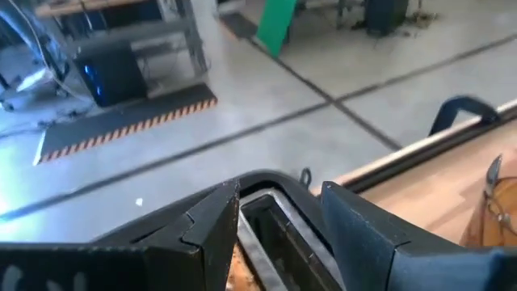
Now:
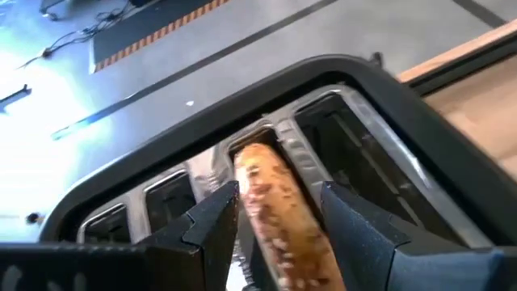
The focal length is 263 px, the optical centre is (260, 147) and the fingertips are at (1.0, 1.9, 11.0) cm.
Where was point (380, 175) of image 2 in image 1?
[306, 262]
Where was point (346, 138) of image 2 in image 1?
[278, 228]
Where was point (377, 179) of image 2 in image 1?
[305, 266]
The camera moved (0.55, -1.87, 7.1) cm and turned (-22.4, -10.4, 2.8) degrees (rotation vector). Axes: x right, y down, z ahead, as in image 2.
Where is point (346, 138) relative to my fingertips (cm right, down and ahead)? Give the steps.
Same point in image 1: (278, 228)
Lens distortion: small
Corrected for the turn = (278, 228) rotated by (22.4, 10.4, -2.8) degrees = (327, 121)
Shift in x = 327 - 346 = -19 px
Pixels from centre = 327 - 260 = 67 px
Depth = (focal length * move right - pixels from centre * move ahead) / shift = (263 * 0.55 - 67 * 7.1) / (-19) = (144.65 - 475.7) / (-19) = -331.05 / (-19) = 17.4 cm
Right of the camera = (x - centre x) * depth / focal length = (346 - 260) * 17.4 / 263 = 5.7 cm
Down from the camera = (y - centre y) * depth / focal length = (138 - 147) * 17.4 / 263 = -0.6 cm
From the fingertips = (right, down, depth) - fingertips = (5.7, -0.6, 17.4) - (1.0, 1.9, 11.0) = (4.7, -2.5, 6.4) cm
Would the fingertips close on that exact spot? no
